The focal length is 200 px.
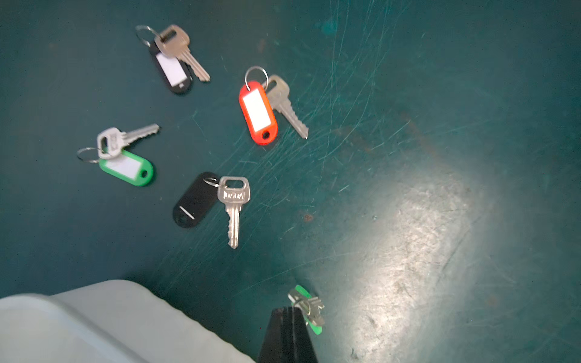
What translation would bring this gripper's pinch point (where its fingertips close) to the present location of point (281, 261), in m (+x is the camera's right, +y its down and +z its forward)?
(-0.005, -0.001, 0.062)

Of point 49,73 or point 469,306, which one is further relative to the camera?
point 49,73

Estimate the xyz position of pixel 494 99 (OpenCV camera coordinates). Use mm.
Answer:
(151, -64, 148)

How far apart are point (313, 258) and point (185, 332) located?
0.101 meters

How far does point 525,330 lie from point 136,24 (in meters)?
0.372

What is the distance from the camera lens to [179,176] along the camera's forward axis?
0.164m

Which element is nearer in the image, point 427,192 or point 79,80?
point 427,192

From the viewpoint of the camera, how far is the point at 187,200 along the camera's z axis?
0.161m

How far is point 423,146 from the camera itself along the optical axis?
15.1cm

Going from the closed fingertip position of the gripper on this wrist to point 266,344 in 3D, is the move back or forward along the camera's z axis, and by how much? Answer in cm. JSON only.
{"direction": "back", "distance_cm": 2.6}

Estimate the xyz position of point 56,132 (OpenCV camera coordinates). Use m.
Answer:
(-0.197, -0.049, 0.173)

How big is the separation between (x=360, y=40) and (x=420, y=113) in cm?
6.9

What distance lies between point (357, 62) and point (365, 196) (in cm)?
9.6

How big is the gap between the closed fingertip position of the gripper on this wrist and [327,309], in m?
0.073

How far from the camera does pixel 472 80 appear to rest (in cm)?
14.9

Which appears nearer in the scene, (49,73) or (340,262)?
(340,262)

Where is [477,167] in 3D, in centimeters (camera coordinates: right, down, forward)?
(13.9, -1.8, 14.8)

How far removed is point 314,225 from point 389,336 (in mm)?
95

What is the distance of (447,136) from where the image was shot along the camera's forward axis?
5.90 inches

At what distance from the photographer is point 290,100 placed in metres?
0.159

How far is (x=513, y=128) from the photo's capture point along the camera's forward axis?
0.481ft

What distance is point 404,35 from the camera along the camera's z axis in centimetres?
15.3

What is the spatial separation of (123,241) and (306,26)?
218mm

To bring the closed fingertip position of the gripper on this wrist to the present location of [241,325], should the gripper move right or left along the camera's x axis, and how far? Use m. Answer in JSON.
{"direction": "left", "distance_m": 0.036}

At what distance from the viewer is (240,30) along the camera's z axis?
163 millimetres
